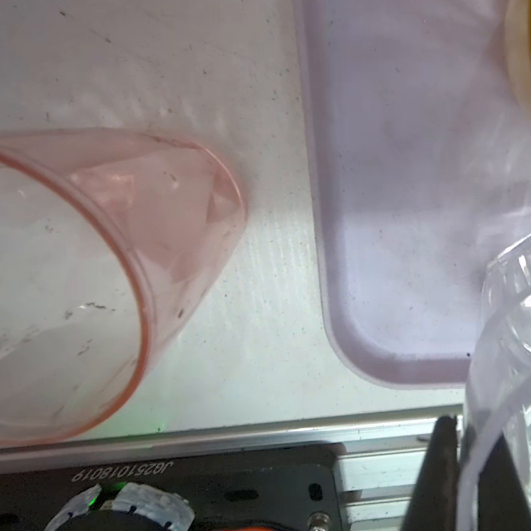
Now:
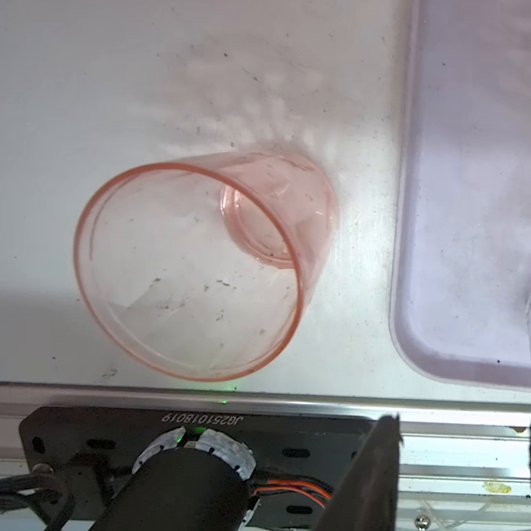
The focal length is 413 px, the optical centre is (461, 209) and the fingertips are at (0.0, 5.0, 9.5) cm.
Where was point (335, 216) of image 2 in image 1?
[238, 205]
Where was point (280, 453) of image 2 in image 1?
[222, 498]
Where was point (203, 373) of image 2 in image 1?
[41, 431]
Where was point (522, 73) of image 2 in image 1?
out of view
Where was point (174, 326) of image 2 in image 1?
[6, 372]
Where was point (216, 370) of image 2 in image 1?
[60, 423]
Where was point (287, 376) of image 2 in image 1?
[219, 406]
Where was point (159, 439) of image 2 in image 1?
[68, 504]
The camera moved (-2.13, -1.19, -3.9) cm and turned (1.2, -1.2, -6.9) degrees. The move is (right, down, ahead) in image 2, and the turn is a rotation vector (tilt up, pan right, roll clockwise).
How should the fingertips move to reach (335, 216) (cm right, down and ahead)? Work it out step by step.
Match in image 1: (238, 205)
Lens distortion: small
Corrected for the turn = (238, 205) rotated by (-1.2, 1.2, 6.9) degrees = (251, 188)
Parallax in x = 251 - 335 = -84 px
Pixels from centre = 251 - 461 = -210 px
Depth = (focal length · move right - pixels from centre · move ahead) / parallax = (413 · (-2.13) - (-210) · (-3.9)) / (-84) = (-879.69 - 819) / (-84) = -1698.69 / (-84) = 20.2 cm
Right of the camera = (x - centre x) · depth / focal length = (335 - 461) · 20.2 / 413 = -6.2 cm
Down from the camera = (y - centre y) · depth / focal length = (216 - 209) · 20.2 / 413 = 0.3 cm
Offset = (right, down, depth) - fingertips = (-6.2, 0.3, 20.2) - (0.0, 5.0, 9.5) = (-6.2, -4.7, 10.7) cm
Would closing now pinch that exact spot? no
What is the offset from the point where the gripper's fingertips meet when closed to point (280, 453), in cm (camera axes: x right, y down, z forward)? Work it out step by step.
Match in image 1: (222, 498)
Lens distortion: small
Corrected for the turn = (222, 498) rotated by (-1.2, 1.2, 6.9) degrees = (197, 477)
Parallax in x = 197 - 280 = -83 px
Pixels from centre = 197 - 461 = -264 px
Depth = (focal length · move right - pixels from centre · move ahead) / parallax = (413 · (-2.13) - (-264) · (-3.9)) / (-83) = (-879.69 - 1029.6) / (-83) = -1909.29 / (-83) = 23.0 cm
Right of the camera ≈ -10.1 cm
Down from the camera ≈ 12.7 cm
Offset = (right, down, depth) - fingertips = (-10.1, 12.7, 23.0) - (0.0, 5.0, 9.5) = (-10.1, 7.7, 13.5) cm
Would closing now pinch that exact spot? no
